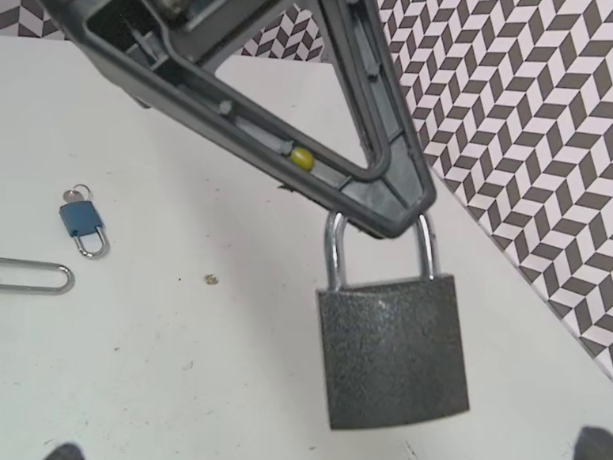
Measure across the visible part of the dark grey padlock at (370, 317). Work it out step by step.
Actual size ≈ 3.0 cm
Edges: (320, 323), (456, 309)
Size in the image = √((456 − 320)² + (323 − 309)²) = 137 px
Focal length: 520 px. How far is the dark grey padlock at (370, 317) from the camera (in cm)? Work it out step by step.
Distance = focal length × actual size / size in the image = 520 × 3.0 / 137 = 11.4 cm
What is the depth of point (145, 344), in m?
0.370
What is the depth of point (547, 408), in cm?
48.2
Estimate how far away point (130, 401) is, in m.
0.338
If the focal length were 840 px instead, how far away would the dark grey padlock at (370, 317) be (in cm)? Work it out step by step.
Distance = focal length × actual size / size in the image = 840 × 3.0 / 137 = 18.4 cm
